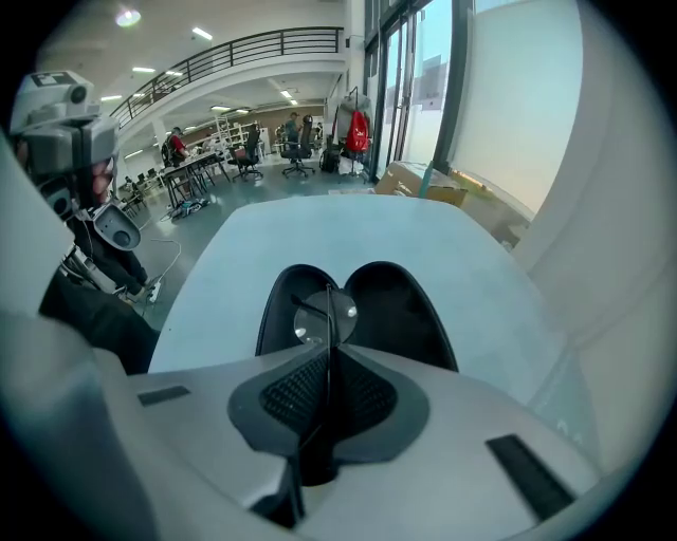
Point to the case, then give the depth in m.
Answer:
(397, 305), 0.141 m

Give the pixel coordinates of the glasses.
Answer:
(315, 313)

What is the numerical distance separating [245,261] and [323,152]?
3.575m

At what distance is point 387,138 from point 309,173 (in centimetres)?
162.5

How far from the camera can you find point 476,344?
13.7cm

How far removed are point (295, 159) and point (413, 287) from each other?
129.74 inches

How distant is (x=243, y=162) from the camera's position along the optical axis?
242.0cm

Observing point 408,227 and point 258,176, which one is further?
point 258,176

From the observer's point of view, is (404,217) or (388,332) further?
(404,217)

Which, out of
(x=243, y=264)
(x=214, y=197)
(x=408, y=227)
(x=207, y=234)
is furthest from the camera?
(x=214, y=197)

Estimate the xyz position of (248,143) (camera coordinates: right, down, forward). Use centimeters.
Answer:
(-167.4, -232.1, 230.7)

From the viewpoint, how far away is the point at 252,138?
90.00 inches

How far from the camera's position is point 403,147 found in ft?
4.729

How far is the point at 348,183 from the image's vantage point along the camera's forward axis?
2.507 meters

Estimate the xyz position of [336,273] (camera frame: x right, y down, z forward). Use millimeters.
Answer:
(0, 9, 205)

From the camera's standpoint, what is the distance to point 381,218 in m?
0.307

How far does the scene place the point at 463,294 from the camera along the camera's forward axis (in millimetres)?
185

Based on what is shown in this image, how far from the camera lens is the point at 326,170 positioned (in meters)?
2.952

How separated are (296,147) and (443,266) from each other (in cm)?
321.5
